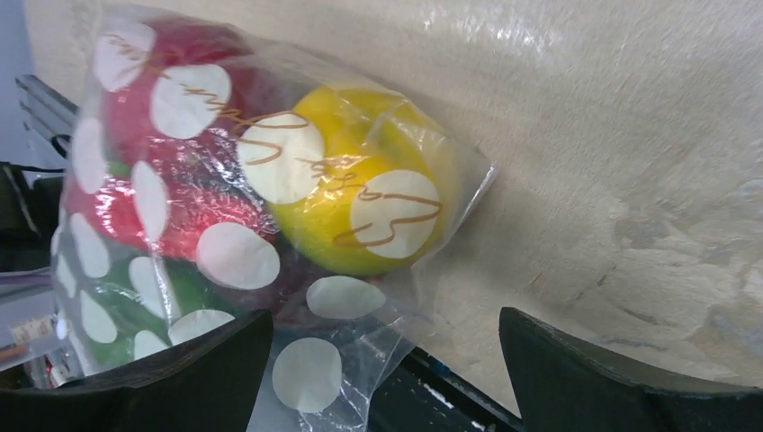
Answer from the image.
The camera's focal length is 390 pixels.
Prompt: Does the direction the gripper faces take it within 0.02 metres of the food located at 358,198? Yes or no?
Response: no

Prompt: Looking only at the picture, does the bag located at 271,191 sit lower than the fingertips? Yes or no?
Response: no

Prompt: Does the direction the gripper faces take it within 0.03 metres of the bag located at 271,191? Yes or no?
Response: no

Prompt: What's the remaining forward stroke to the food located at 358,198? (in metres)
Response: 0.010

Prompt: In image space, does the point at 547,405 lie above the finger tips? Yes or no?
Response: no

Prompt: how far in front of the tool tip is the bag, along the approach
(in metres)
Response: 0.013

